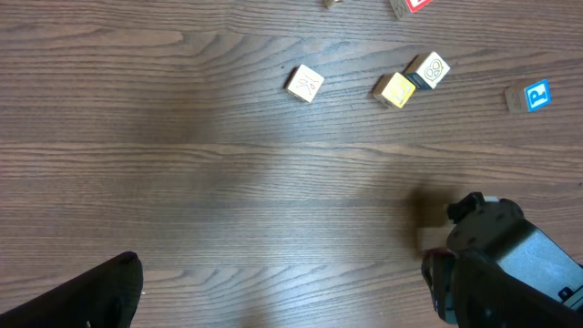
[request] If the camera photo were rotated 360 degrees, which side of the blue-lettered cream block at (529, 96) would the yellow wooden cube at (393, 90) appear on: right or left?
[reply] left
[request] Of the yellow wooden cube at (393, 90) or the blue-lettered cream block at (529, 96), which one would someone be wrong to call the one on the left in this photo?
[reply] the blue-lettered cream block
